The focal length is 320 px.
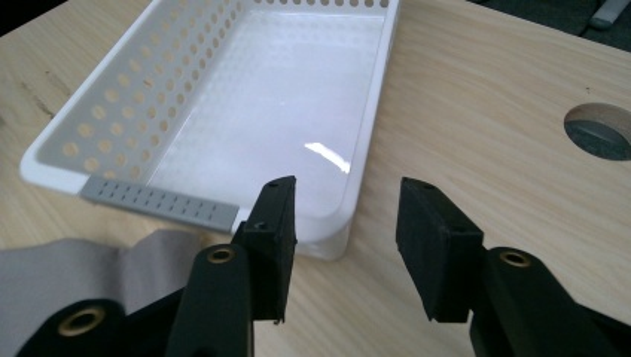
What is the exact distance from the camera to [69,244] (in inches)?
7.81

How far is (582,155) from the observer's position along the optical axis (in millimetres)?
207

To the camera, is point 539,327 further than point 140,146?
No

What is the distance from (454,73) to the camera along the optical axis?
0.843 feet

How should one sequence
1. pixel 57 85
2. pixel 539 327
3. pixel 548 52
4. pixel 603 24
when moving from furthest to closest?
pixel 603 24 → pixel 57 85 → pixel 548 52 → pixel 539 327

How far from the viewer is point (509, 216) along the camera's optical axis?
0.631 ft

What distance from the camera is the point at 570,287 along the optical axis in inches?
6.66

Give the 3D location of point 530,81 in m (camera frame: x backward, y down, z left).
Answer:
(-0.244, -0.074, -0.164)

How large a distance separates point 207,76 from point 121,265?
0.175 m

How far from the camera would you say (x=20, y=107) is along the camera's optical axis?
12.17 inches

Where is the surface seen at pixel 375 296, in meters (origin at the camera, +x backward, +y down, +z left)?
(-0.179, 0.066, -0.034)

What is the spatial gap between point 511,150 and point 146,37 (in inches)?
10.44

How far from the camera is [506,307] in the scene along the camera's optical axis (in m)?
0.056

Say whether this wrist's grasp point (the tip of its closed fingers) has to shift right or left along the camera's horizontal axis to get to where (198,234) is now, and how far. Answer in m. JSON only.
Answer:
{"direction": "left", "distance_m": 0.081}

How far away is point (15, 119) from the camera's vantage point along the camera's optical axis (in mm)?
302

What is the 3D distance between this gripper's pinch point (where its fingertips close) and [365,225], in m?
0.095

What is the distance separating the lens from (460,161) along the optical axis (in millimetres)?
216

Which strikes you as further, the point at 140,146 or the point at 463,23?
the point at 463,23

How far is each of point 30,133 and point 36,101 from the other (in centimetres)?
4.1

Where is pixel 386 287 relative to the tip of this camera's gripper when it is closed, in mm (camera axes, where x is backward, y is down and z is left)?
(-68, 55, -31)

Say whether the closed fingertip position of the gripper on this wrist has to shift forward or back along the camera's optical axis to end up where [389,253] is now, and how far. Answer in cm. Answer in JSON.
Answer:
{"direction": "forward", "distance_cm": 7.8}

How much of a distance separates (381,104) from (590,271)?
163 mm

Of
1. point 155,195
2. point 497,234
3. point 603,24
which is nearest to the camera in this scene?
point 155,195

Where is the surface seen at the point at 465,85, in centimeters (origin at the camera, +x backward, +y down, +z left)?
(-24.9, -7.2, -11.6)

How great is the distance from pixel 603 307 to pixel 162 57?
317 millimetres

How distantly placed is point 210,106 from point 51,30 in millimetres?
266
